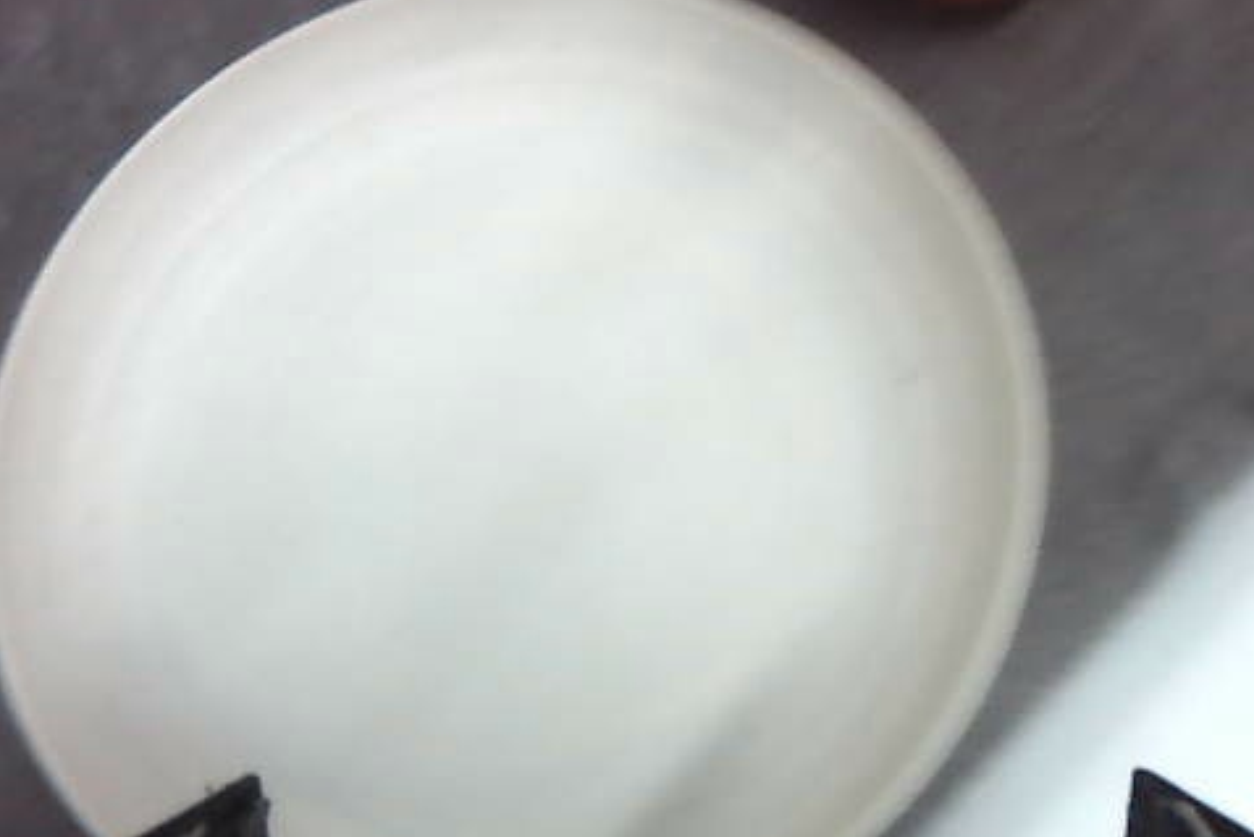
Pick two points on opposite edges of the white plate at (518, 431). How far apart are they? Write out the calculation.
True span ~ 20.3 cm
Opposite edges: (95, 193), (938, 764)
Span in pixels = sqrt((938 - 95)**2 + (764 - 193)**2) = 1018 px
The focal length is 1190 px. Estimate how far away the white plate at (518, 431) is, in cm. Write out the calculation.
Depth = focal length * true span / span in pixels = 1190 * 20.3 / 1018 = 23.7 cm
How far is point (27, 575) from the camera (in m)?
0.233
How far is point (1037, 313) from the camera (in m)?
0.259
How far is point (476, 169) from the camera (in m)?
0.267
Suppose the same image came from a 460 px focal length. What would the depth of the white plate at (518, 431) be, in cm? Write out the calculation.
Depth = focal length * true span / span in pixels = 460 * 20.3 / 1018 = 9.2 cm
